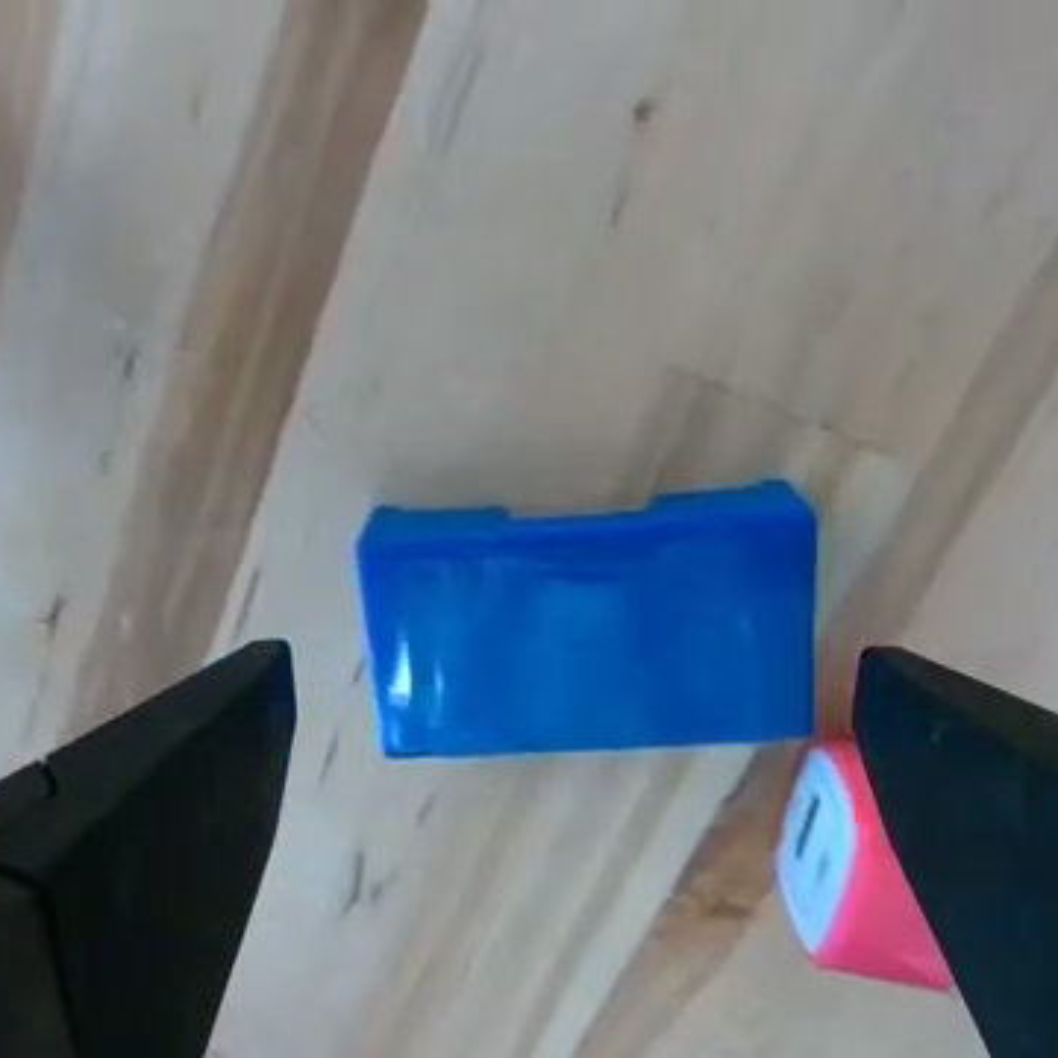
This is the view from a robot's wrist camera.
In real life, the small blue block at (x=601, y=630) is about 0.06 m long.
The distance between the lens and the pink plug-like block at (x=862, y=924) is 0.13 m.
